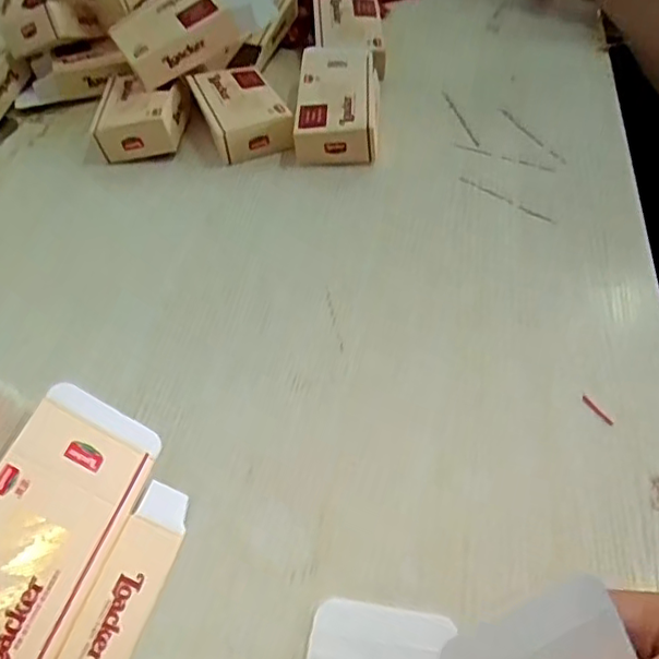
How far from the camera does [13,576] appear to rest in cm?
29.8

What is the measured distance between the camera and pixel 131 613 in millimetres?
318

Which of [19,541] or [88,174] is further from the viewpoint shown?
[88,174]

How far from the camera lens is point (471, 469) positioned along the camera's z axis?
0.37 metres

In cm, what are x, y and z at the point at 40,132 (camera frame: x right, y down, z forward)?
(-28.8, -19.6, 63.2)

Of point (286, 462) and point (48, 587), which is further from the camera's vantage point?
point (286, 462)

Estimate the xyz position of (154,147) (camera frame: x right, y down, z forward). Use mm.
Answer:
(-158, -163, 571)

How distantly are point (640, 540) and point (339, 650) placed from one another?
16.9 centimetres

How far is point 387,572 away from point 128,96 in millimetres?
491

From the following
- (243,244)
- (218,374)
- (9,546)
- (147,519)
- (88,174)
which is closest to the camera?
(9,546)

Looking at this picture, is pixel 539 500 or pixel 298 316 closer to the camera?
pixel 539 500

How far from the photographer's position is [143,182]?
576 mm

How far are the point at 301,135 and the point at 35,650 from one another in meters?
0.42

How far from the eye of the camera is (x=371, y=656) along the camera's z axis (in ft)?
0.99

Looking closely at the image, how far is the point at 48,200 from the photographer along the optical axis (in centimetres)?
57.1

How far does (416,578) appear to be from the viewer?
1.071ft

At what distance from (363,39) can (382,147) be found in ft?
0.51

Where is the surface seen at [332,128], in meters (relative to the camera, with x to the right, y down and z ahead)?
(0.002, -0.172, 0.541)

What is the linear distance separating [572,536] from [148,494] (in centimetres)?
23.1

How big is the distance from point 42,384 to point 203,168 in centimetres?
24.5

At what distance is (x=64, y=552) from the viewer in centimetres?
31.5

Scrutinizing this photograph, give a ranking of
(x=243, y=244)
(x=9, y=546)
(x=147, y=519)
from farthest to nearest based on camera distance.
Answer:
(x=243, y=244) → (x=147, y=519) → (x=9, y=546)

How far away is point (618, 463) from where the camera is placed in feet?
1.19
